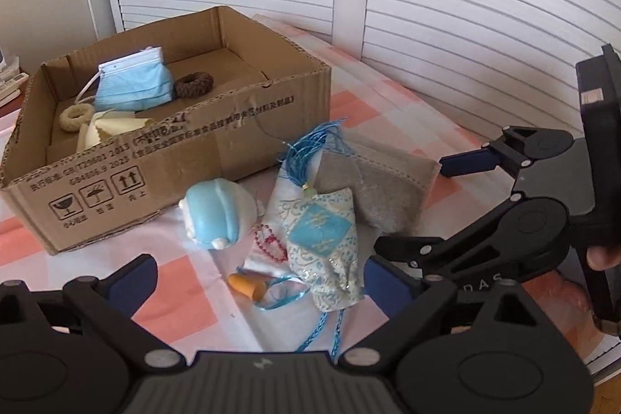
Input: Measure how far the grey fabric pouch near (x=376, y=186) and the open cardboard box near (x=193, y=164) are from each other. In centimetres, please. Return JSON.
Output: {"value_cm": 12.6}
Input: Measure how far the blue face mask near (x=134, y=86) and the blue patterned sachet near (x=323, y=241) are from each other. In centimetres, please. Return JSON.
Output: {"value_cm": 24.6}
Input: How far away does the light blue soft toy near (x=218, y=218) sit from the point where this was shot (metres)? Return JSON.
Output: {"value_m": 0.205}
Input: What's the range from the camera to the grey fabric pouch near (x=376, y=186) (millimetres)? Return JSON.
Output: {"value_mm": 217}
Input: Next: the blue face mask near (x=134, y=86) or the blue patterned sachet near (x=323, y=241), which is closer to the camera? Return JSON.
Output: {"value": "blue patterned sachet"}
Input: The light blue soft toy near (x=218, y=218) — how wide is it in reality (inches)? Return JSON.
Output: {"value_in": 1.9}
